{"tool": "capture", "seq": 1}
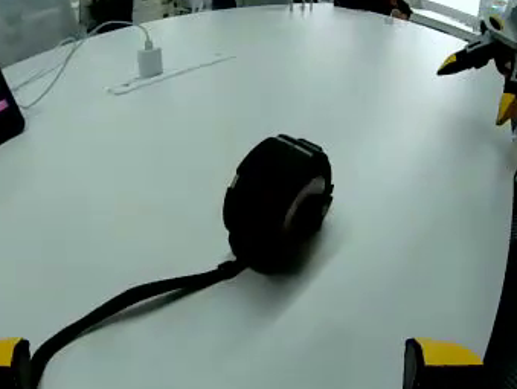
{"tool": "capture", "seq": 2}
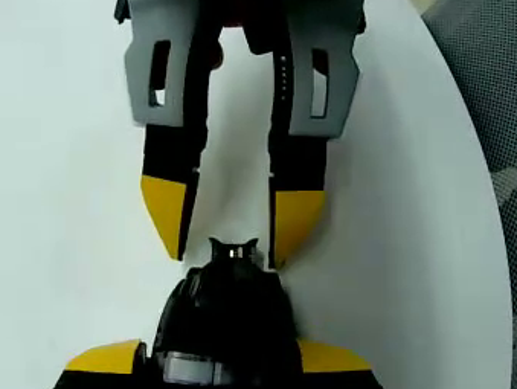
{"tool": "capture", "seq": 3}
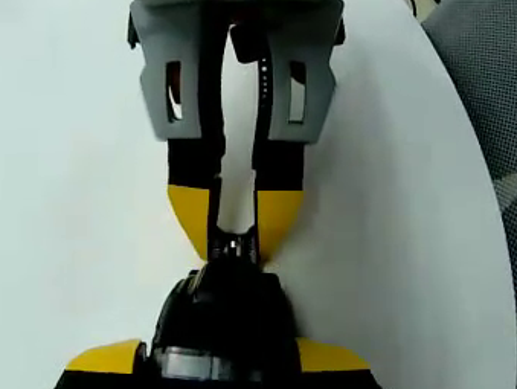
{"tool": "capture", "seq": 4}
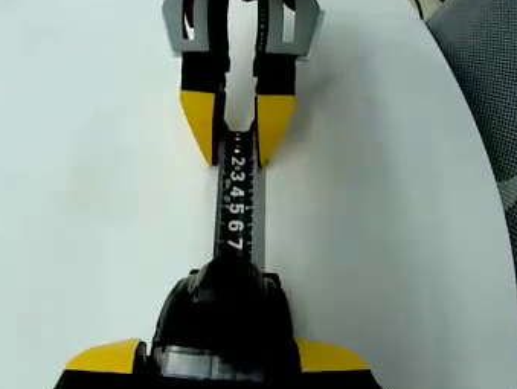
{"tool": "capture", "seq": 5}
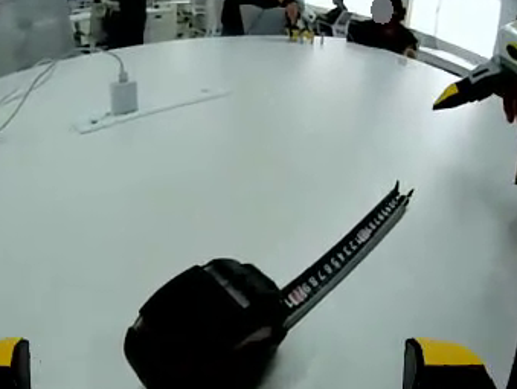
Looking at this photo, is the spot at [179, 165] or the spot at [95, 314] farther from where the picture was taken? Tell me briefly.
the spot at [179, 165]
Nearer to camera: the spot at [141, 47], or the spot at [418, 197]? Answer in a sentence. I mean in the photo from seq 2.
Pretty sure it's the spot at [141, 47].
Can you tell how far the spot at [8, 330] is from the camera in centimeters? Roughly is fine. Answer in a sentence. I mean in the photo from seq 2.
I'd say 14 cm.
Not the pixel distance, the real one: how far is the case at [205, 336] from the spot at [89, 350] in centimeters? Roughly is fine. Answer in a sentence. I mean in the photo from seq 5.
That's roughly 12 cm.
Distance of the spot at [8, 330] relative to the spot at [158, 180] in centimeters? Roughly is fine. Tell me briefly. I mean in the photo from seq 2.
~14 cm
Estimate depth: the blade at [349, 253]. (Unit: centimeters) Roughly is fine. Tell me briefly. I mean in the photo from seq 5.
Maybe 27 cm.
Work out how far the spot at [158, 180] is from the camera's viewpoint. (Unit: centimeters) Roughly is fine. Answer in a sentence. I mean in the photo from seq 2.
The depth is 14 cm.
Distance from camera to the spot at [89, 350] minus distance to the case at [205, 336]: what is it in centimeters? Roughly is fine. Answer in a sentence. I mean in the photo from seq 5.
The spot at [89, 350] is 6 cm farther back.
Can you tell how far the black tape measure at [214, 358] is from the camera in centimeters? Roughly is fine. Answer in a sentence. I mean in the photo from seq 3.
It's roughly 8 cm from the lens.
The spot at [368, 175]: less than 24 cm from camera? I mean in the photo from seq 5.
no
